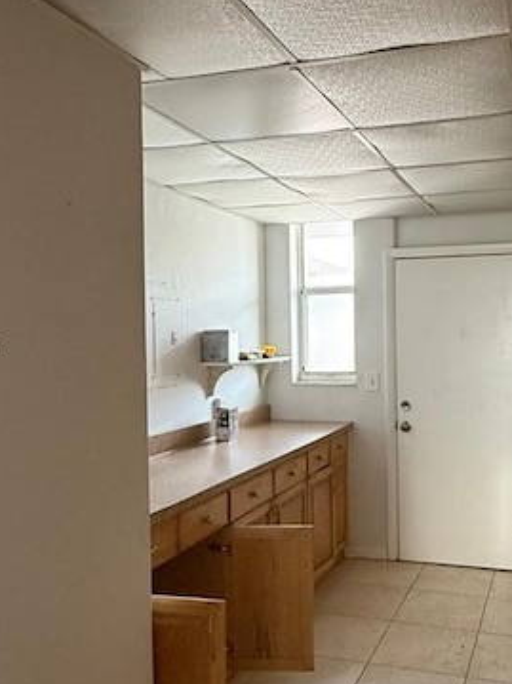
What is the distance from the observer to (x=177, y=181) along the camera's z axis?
3486 millimetres

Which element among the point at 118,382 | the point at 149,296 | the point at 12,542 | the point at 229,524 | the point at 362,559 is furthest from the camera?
the point at 362,559

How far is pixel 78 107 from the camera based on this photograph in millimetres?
1816

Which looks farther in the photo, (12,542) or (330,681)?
(330,681)

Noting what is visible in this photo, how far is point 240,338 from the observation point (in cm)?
439

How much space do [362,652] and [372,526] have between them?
1.27m

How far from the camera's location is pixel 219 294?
414 centimetres

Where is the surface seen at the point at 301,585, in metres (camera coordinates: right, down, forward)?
(0.22, 1.04, 2.80)

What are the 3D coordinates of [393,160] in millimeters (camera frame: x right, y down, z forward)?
(653, -833, 2982)

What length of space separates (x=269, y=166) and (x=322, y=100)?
2.94ft

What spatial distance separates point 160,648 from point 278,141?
1.96 metres

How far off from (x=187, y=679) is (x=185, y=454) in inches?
57.4

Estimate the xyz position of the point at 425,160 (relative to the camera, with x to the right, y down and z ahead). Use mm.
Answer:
(798, -831, 2950)

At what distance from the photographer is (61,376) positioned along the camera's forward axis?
68.3 inches

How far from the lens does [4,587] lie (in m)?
1.57

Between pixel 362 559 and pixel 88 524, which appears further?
pixel 362 559

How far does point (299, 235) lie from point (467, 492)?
211 cm

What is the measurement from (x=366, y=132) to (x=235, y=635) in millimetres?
2172

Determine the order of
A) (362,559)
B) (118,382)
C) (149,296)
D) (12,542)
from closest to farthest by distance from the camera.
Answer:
(12,542)
(118,382)
(149,296)
(362,559)

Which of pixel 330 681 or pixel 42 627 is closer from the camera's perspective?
pixel 42 627

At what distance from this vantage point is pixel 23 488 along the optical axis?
1.62 m

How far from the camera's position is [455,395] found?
4109mm

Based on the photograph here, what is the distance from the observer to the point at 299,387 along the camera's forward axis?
181 inches
